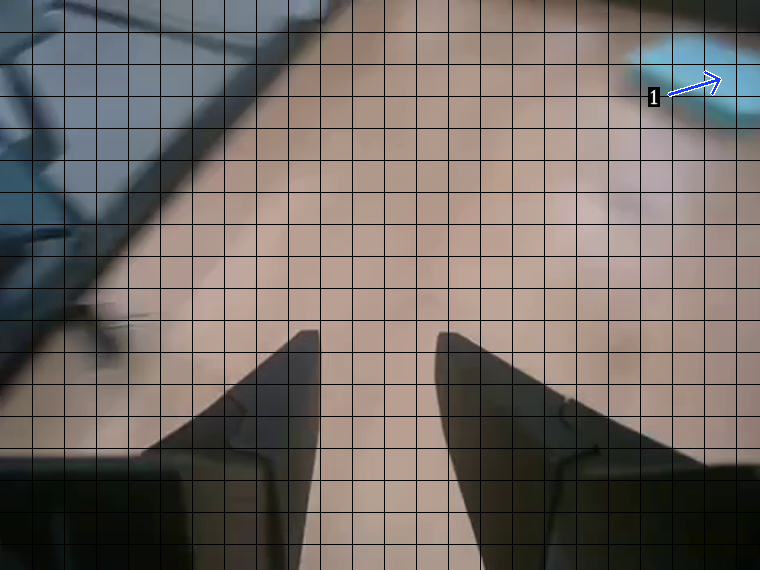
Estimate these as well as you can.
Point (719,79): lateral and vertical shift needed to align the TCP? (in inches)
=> 9 right, 3 up
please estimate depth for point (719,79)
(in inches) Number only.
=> 12
